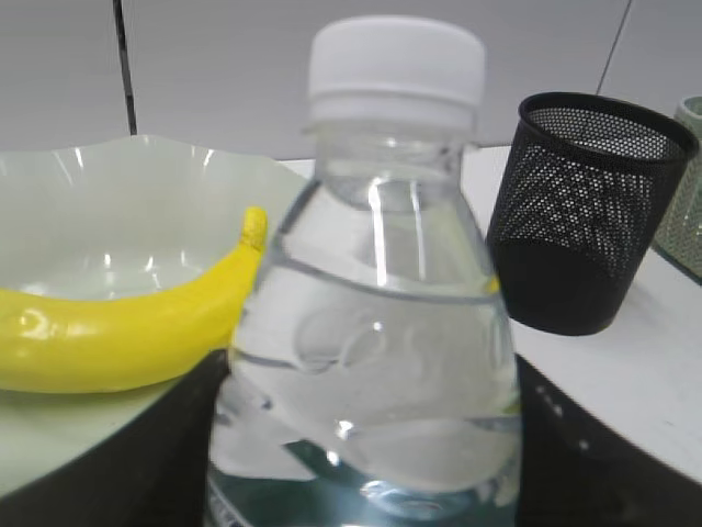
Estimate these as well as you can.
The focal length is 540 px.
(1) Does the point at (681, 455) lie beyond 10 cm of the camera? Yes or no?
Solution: yes
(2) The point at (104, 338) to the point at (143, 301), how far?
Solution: roughly 2.2 cm
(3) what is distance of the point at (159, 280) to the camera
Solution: roughly 28.1 cm
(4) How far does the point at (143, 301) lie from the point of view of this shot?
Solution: roughly 21.8 cm
